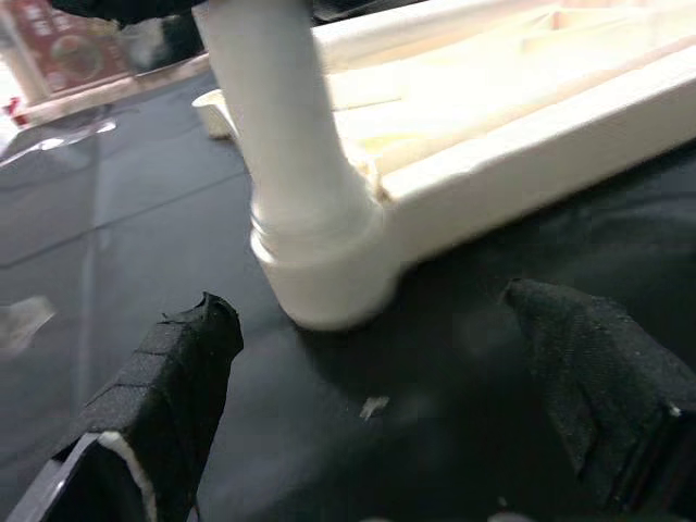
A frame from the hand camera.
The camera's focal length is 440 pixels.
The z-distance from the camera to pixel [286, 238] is 16 cm.
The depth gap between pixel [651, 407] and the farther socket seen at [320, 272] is 10 cm.
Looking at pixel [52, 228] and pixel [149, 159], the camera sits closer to pixel [52, 228].
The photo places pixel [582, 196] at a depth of 22 cm.
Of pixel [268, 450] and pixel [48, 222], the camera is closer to pixel [268, 450].
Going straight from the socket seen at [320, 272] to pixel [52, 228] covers 29 cm.
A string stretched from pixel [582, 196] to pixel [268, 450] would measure 19 cm.
